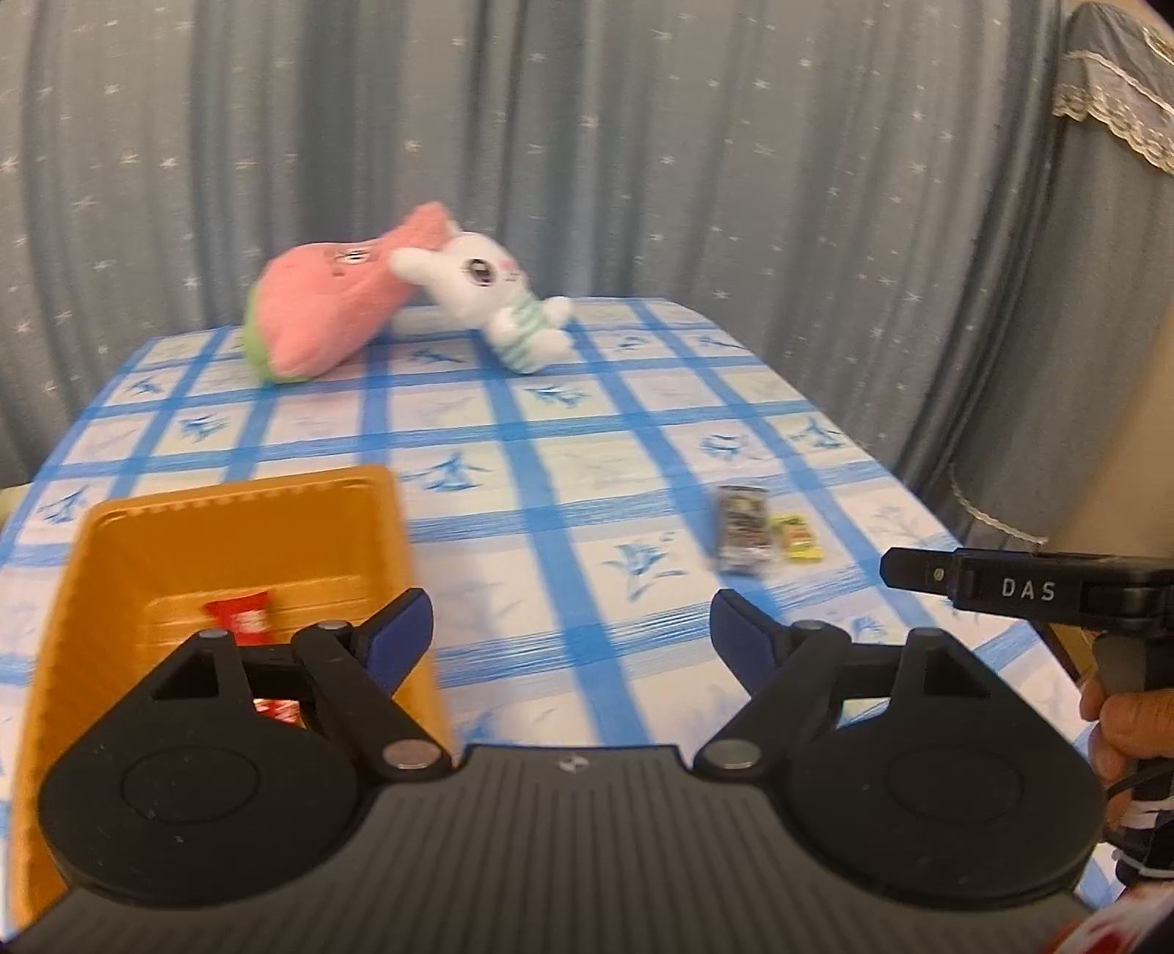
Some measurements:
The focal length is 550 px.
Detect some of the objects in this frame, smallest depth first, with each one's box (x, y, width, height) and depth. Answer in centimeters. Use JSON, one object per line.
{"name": "red snack packet", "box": [203, 591, 96, 133], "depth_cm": 25.8}
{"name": "orange plastic bin", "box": [9, 466, 442, 462], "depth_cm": 26.6}
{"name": "small yellow packet", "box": [770, 514, 54, 47], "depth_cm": 37.9}
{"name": "pink plush toy", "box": [242, 203, 208, 179], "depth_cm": 45.3}
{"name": "white bunny plush toy", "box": [388, 225, 185, 149], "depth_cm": 47.9}
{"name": "grey curtain", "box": [0, 0, 1060, 490], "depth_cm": 86.8}

